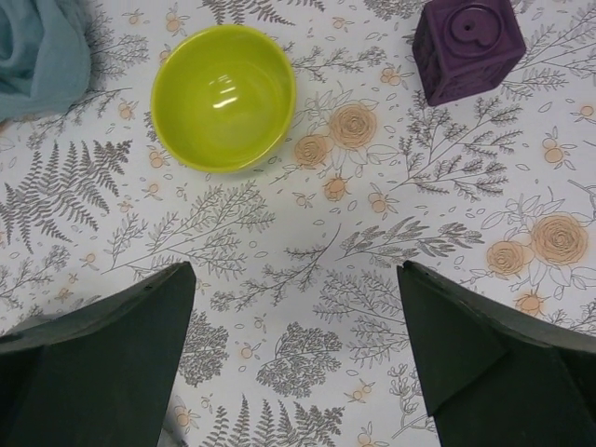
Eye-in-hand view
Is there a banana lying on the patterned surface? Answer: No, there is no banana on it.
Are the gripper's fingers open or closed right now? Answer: The gripper is open.
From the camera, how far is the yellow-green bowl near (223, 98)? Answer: 29.9 centimetres
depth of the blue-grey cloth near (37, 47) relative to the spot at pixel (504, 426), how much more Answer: 22.7 centimetres
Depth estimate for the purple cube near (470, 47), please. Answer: 24.4 centimetres
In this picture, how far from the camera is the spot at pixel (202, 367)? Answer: 30.6 centimetres
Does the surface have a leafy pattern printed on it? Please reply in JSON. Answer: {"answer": "yes"}
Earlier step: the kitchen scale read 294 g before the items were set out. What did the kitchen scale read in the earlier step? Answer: It read 294 g.
